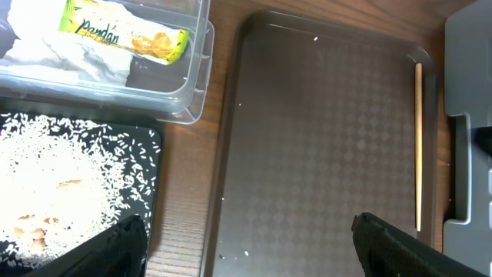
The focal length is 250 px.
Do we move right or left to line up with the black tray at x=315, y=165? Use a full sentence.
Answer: The side of the gripper that the black tray at x=315, y=165 is on is the right.
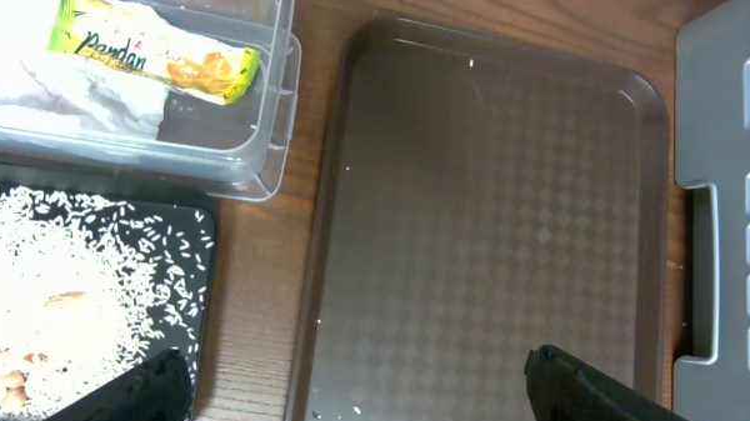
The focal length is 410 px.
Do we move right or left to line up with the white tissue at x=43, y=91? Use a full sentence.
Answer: The side of the gripper that the white tissue at x=43, y=91 is on is the left.
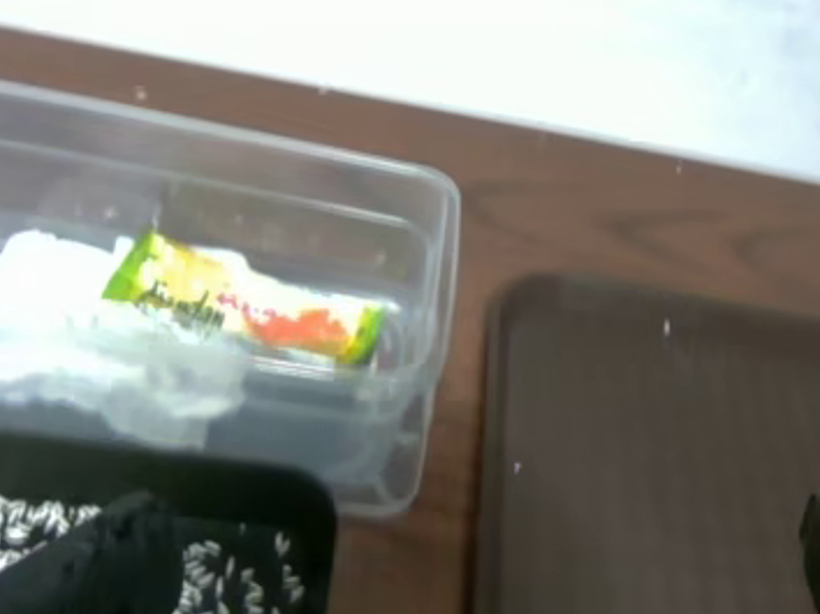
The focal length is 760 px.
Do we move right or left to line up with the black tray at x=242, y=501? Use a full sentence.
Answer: The side of the gripper that the black tray at x=242, y=501 is on is the left.
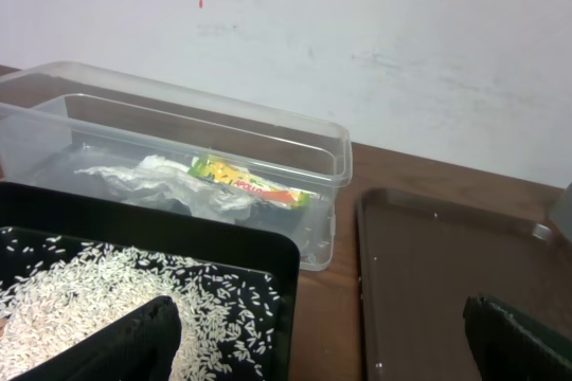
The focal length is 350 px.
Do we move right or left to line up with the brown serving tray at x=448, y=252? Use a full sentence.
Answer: The side of the gripper that the brown serving tray at x=448, y=252 is on is the right.
